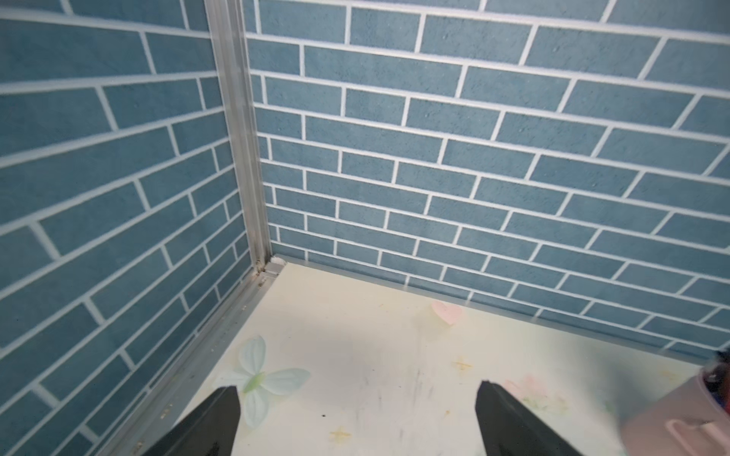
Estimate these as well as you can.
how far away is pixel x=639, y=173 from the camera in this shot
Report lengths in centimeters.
32.3 cm
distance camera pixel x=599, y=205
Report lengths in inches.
13.9 in
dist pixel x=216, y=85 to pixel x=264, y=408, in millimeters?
402 mm
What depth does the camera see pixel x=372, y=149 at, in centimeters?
39.1 cm
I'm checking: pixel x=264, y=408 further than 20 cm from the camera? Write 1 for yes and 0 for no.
1
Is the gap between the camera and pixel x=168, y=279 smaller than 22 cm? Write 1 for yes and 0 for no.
0
